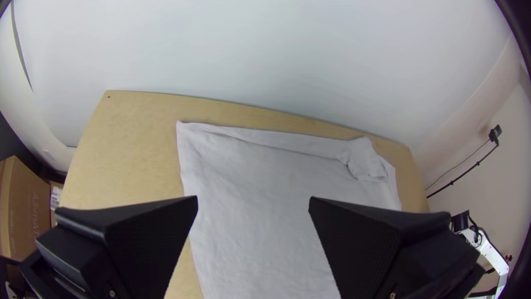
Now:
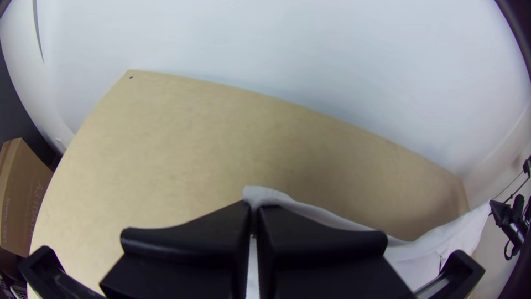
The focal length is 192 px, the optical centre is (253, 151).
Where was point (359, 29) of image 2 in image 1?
[261, 43]
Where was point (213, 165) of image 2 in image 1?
[167, 150]
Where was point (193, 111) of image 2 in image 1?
[153, 117]
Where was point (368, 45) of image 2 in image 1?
[271, 52]
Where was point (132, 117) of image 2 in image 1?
[115, 126]
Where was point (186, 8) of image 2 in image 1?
[140, 47]
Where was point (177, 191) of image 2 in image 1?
[147, 167]
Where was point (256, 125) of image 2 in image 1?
[193, 122]
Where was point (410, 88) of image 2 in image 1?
[320, 77]
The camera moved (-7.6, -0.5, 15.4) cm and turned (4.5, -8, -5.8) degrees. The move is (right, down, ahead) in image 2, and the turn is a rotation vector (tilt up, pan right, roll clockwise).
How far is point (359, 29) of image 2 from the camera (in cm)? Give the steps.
Same point in image 1: (261, 43)
Lens distortion: too large to triangulate
Estimated depth ≈ 22.3 cm
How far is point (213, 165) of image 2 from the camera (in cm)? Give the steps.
Same point in image 1: (167, 150)
Lens distortion: too large to triangulate
Estimated depth ≈ 23.2 cm
